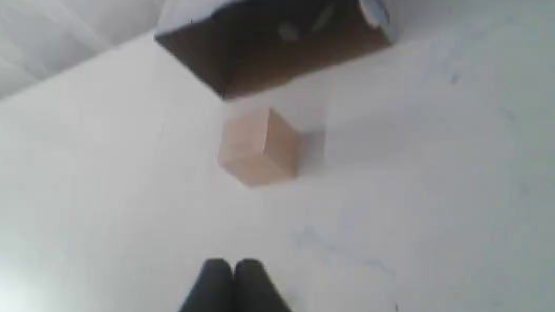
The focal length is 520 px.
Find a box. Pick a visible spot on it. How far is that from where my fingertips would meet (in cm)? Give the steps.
Where the fingertips would meet: pixel (215, 307), depth ~ 12.0 cm
Box: pixel (259, 13), depth ~ 71.0 cm
Forward = object depth - fingertip depth = 71.0 - 12.0 = 59.0 cm
Right of the fingertips ~ 5.8 cm
Down from the fingertips ~ -24.6 cm
Total distance = sqrt(forward**2 + right**2 + down**2) = sqrt(59.0**2 + 5.8**2 + (-24.6)**2) = 64.2 cm
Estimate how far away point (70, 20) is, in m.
1.000
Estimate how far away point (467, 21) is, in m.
0.538
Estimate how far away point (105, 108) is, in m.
0.839
